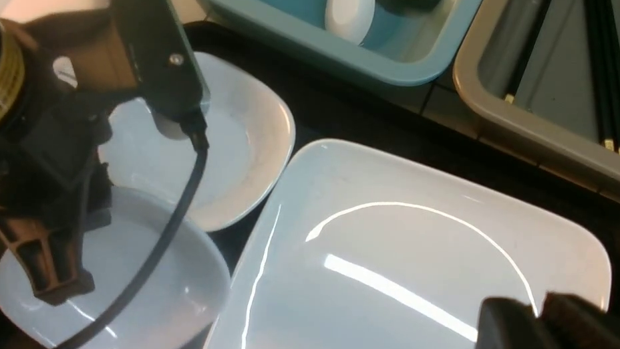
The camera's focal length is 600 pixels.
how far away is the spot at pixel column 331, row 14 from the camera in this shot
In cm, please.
That's 47.3 centimeters.

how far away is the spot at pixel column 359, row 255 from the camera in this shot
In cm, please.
That's 42.4 centimeters.

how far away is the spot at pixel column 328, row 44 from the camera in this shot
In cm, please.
That's 38.7 centimeters.

